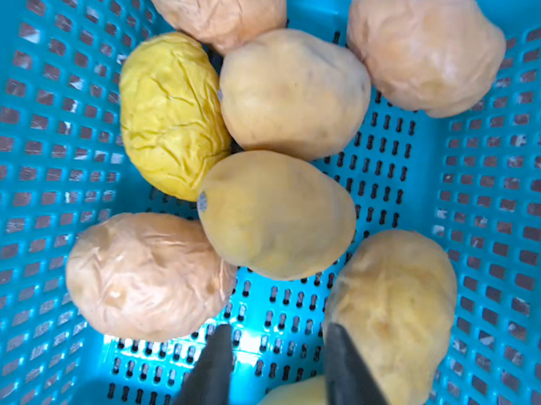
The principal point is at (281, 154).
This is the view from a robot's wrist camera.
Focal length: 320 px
Q1. Could you estimate how far the yellow potato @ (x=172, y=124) is from the gripper's fingertips in each direction? Please give signed x, y, z in mm, where the axes are x right, y down, z forward.
A1. [-53, -66, 65]

